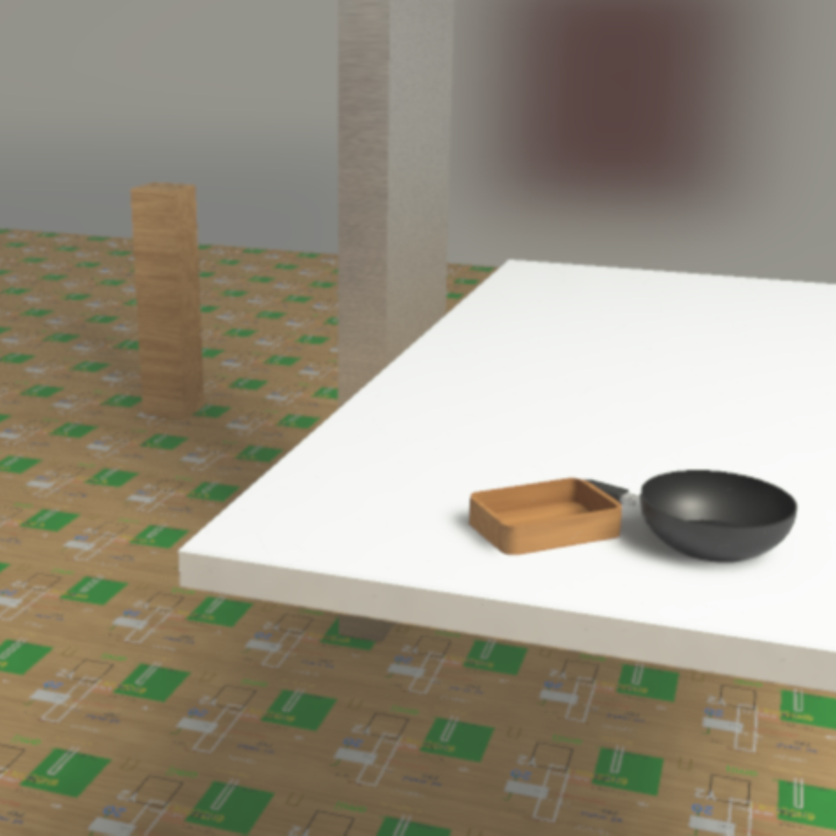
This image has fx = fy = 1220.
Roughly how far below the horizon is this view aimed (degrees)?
about 19°
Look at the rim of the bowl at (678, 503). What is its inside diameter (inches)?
about 4in
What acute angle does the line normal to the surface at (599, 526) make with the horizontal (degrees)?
about 0°
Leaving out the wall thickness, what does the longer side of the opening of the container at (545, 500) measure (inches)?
about 3in
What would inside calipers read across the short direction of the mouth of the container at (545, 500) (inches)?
about 2in
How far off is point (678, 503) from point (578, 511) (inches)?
about 3in
